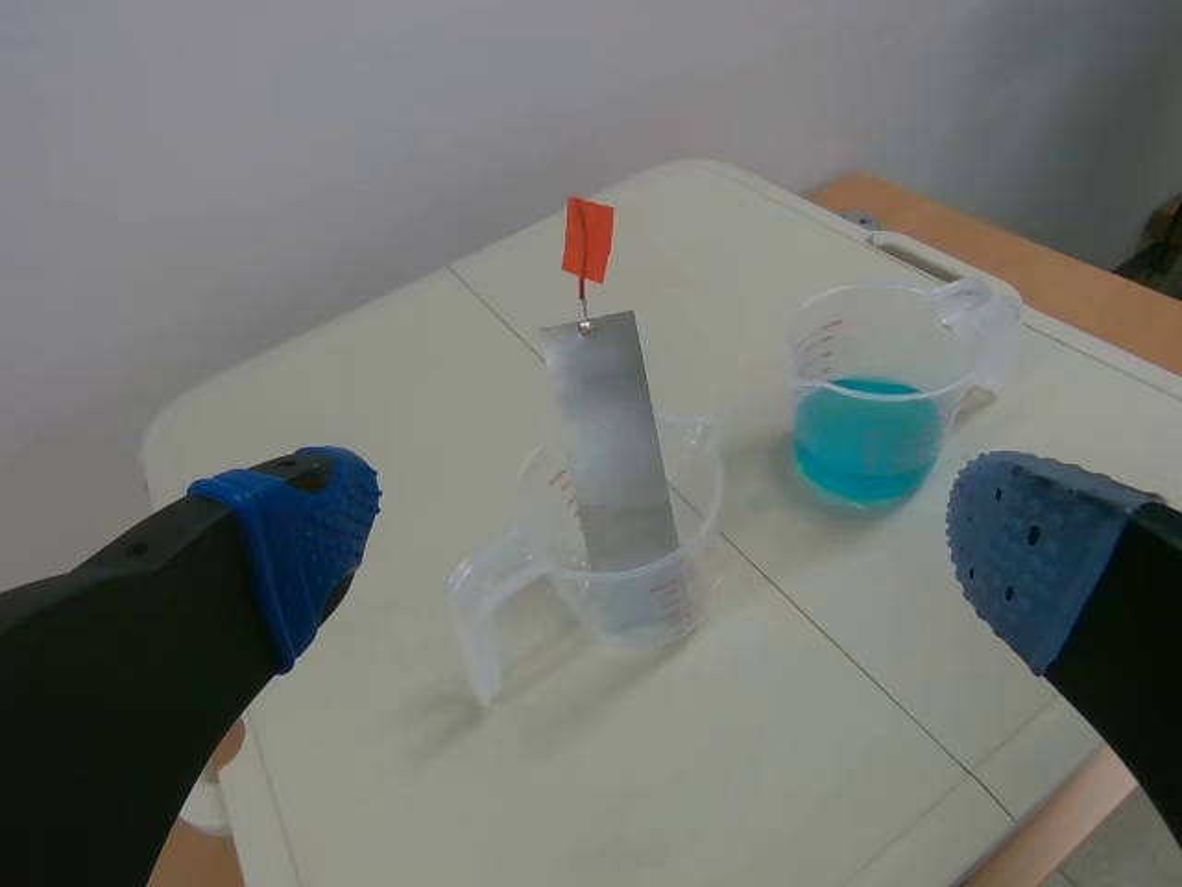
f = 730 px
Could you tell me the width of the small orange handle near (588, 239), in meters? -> About 0.02 m, judging by the image.
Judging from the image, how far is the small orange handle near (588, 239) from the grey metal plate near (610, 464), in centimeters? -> Approximately 10 cm.
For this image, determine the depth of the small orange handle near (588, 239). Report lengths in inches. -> Its depth is about 12 in.
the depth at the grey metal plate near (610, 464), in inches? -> It's about 14 in away.
